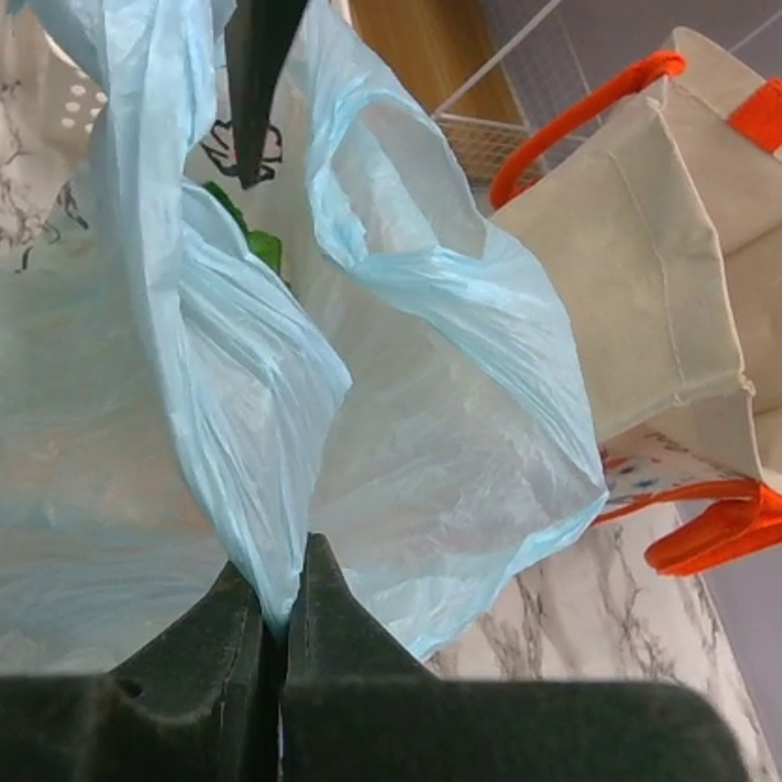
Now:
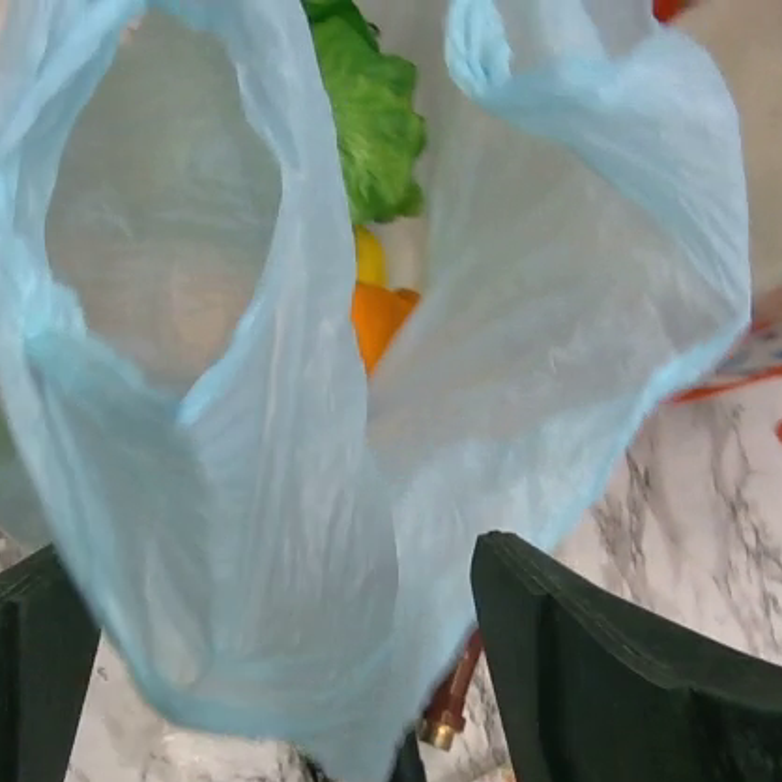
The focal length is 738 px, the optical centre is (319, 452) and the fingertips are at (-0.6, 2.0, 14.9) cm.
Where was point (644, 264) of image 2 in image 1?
[512, 441]
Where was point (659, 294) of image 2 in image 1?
[529, 469]
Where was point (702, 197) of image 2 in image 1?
[555, 385]
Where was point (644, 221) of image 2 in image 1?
[507, 400]
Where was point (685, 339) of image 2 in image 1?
[555, 507]
